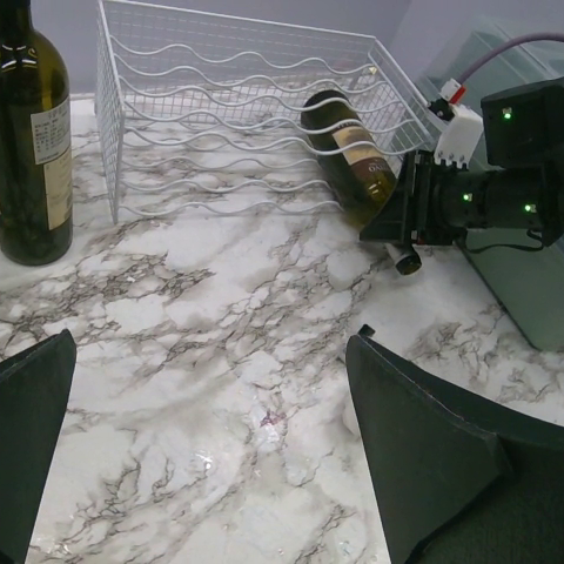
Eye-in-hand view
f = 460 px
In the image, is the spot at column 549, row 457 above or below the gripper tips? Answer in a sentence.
In the image, the spot at column 549, row 457 is below the gripper tips.
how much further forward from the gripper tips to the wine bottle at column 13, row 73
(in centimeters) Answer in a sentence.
Along the tool axis, the wine bottle at column 13, row 73 sits beyond the tool tip by 23.0 cm.
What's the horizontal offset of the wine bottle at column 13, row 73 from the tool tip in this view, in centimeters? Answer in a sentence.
The side offset from the fingertips to the wine bottle at column 13, row 73 works out to 14.1 cm left.
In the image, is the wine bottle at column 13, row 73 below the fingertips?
No.
